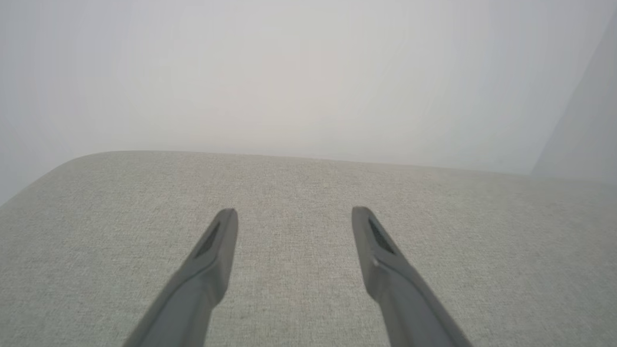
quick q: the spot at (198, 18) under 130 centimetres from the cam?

Yes.

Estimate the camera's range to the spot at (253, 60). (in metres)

~0.571 metres.

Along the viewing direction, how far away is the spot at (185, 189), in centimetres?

~36.5 centimetres.

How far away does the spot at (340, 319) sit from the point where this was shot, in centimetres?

~22.6 centimetres.

